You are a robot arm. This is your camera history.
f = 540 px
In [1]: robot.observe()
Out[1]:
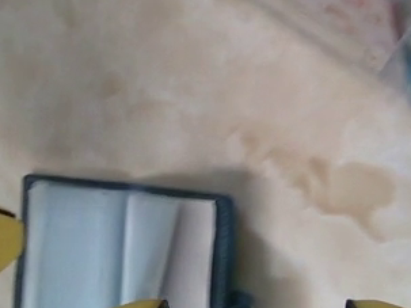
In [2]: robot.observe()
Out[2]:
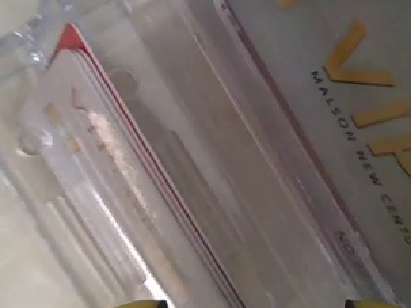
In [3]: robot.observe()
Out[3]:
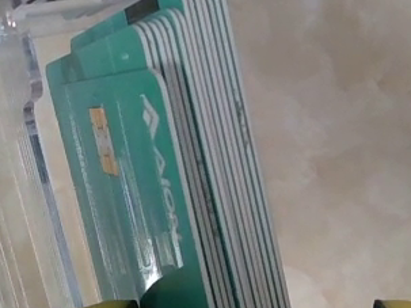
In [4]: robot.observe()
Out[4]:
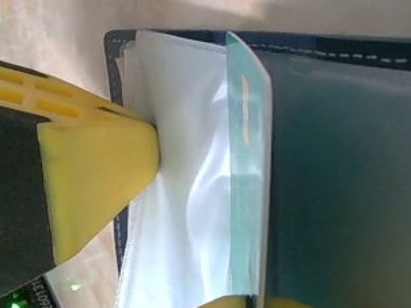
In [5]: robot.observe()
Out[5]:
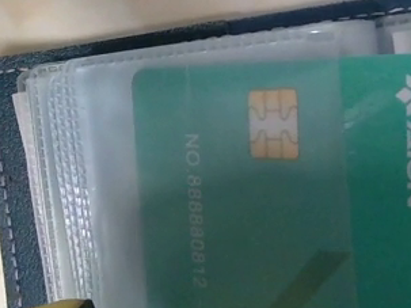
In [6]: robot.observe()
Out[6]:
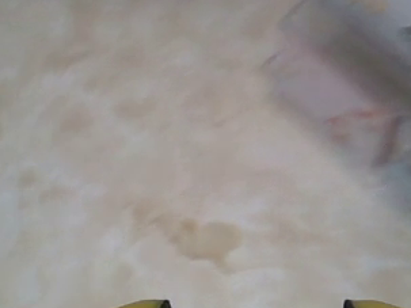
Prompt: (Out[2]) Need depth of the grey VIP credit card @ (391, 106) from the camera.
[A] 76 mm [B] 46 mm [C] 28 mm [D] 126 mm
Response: A

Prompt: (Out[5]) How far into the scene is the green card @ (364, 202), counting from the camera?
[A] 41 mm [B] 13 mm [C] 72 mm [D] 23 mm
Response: C

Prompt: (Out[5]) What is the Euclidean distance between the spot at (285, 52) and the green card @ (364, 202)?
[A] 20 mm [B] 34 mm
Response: B

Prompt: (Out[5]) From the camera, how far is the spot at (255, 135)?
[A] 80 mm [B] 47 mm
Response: A

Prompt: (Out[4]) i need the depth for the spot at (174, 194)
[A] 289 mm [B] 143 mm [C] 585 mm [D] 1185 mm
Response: B

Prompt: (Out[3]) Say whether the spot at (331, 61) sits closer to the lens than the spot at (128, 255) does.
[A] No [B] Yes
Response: A

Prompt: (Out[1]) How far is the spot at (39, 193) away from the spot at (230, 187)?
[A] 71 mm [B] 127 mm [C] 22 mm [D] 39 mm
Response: B

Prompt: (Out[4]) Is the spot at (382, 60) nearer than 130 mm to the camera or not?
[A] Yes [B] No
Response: A

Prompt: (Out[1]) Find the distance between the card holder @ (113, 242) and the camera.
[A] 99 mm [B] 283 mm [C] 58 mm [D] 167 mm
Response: B

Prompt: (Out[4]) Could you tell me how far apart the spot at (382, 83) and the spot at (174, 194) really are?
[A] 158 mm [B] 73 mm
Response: B

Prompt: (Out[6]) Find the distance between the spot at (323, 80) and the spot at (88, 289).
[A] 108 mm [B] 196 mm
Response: B

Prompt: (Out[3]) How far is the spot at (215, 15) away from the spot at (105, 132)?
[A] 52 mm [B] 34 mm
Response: B

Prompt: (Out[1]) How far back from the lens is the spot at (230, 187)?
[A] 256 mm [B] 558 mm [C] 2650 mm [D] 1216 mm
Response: A

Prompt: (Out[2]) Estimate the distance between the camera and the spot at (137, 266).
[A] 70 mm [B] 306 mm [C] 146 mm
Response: C

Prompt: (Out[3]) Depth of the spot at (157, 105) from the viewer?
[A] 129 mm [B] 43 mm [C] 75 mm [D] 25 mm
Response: C

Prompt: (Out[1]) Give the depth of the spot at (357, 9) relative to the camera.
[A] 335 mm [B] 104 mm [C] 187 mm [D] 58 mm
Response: C

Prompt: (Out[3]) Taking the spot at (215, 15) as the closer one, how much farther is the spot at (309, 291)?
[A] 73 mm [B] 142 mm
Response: B

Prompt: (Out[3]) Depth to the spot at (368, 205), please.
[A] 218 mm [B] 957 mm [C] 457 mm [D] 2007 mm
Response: A

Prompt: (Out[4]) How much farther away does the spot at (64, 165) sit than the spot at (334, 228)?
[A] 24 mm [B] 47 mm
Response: A

